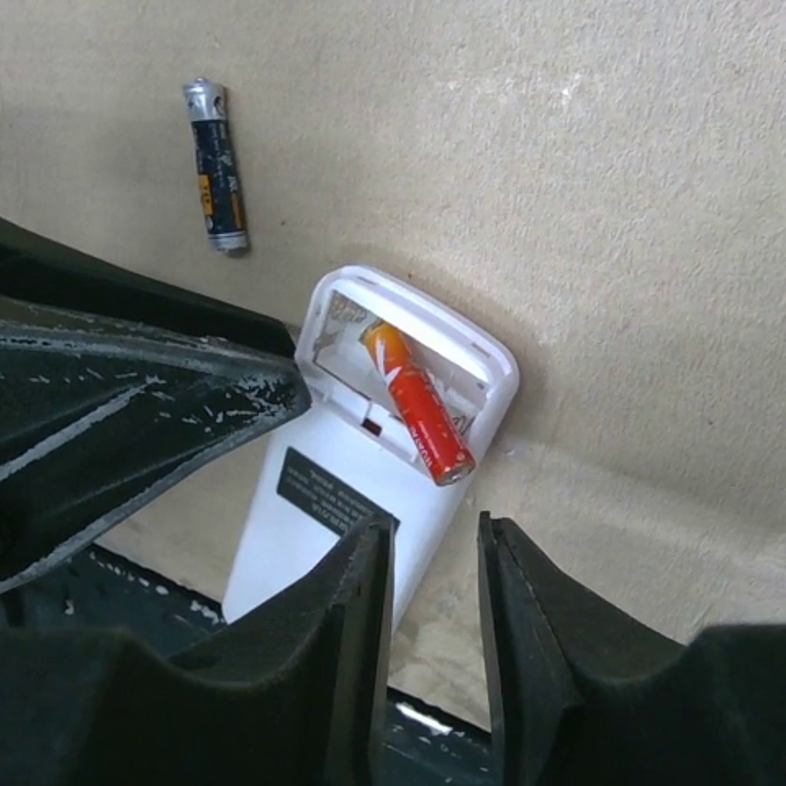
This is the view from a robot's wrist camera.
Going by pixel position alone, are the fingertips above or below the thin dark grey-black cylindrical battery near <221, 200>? below
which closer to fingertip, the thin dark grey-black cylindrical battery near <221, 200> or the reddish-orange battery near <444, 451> reddish-orange battery
